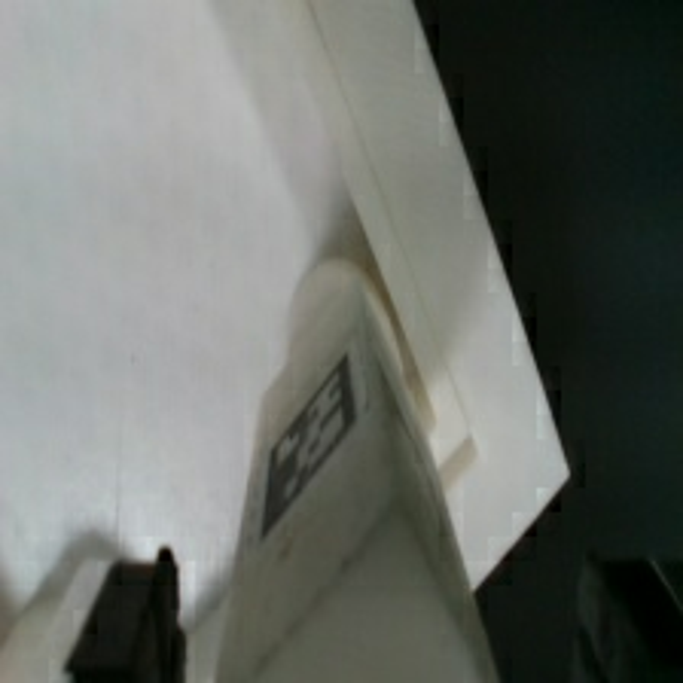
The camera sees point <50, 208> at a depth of 0.140 metres.
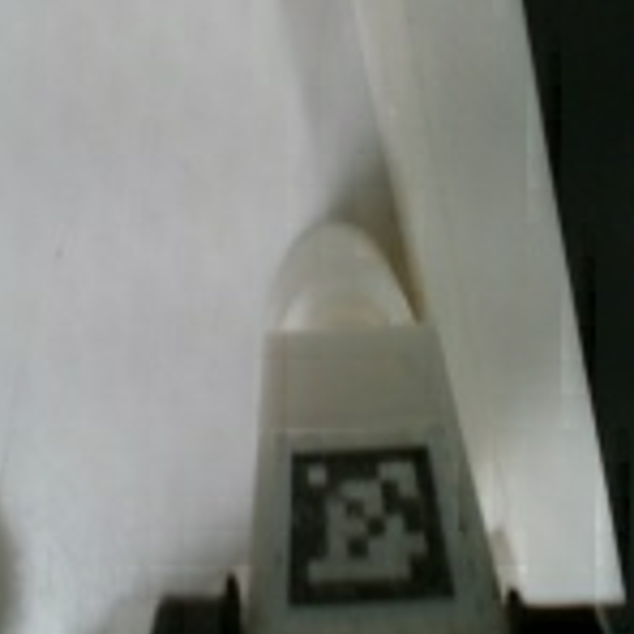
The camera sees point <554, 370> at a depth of 0.135 metres.
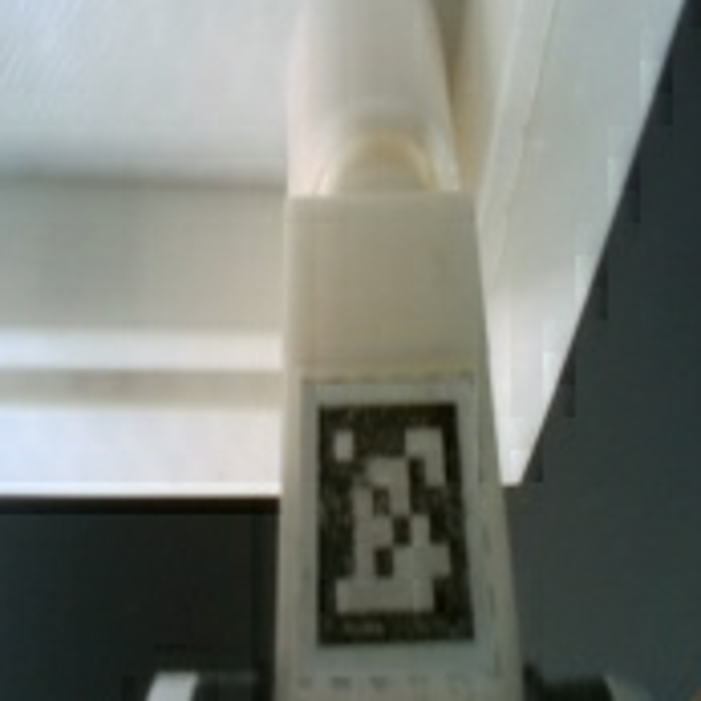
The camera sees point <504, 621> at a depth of 0.074 metres.
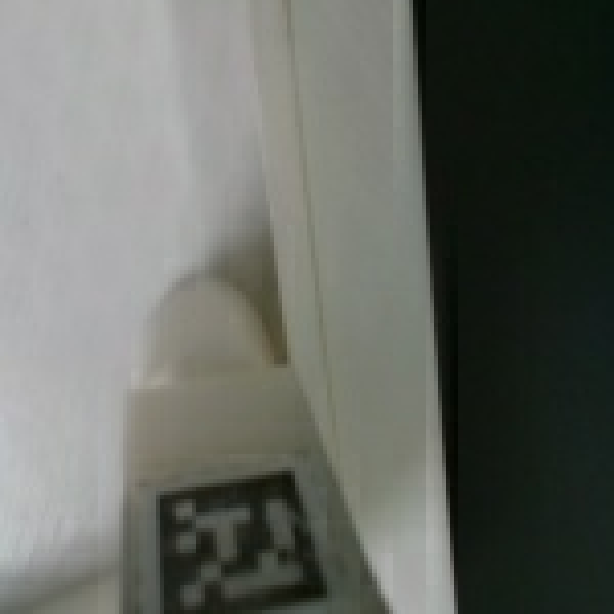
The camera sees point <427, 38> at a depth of 0.142 metres.
